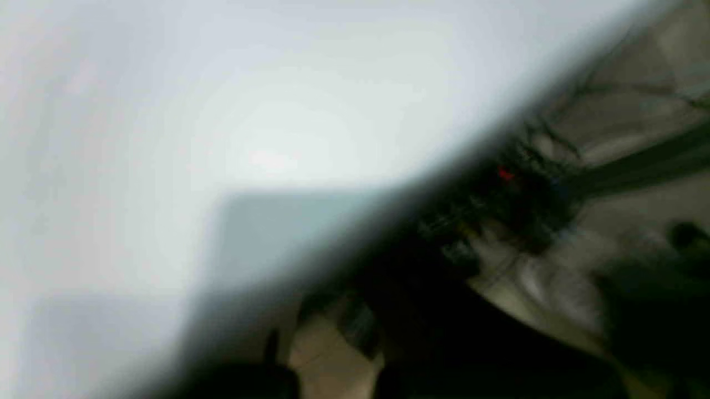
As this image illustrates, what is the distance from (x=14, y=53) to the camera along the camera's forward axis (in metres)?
0.052
